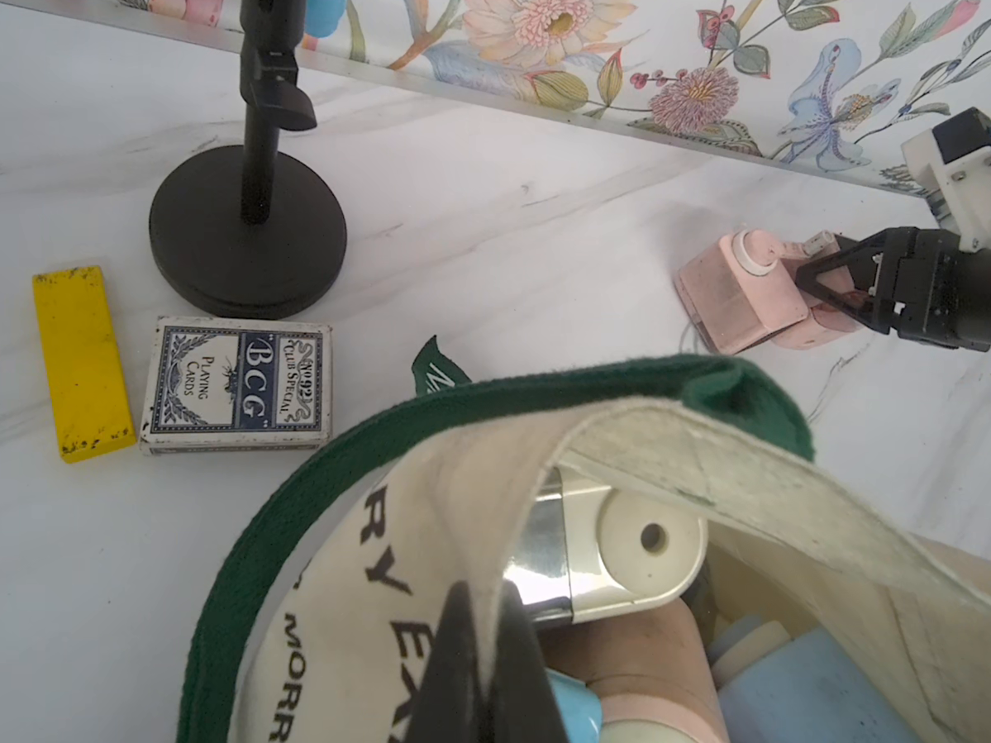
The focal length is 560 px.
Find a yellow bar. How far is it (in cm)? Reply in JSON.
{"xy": [95, 431], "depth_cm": 26.4}
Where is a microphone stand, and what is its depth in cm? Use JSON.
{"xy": [250, 259], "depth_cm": 32.1}
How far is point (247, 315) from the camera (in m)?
0.318
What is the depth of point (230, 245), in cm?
32.0
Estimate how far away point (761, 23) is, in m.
0.478
